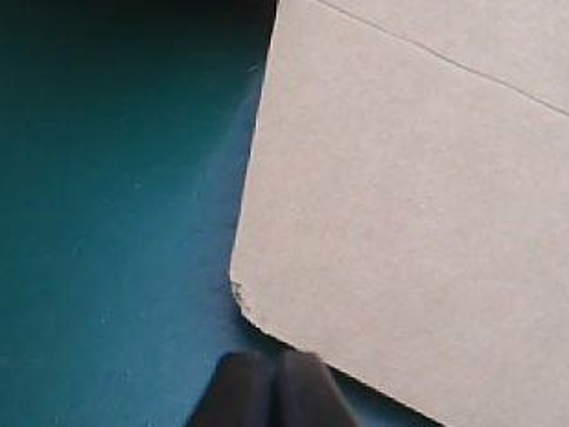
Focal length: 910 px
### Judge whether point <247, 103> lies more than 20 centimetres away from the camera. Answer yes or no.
Yes

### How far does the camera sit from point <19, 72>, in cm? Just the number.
27.6

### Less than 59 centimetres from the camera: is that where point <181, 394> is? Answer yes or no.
Yes

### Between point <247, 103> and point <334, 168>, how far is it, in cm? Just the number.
3.4

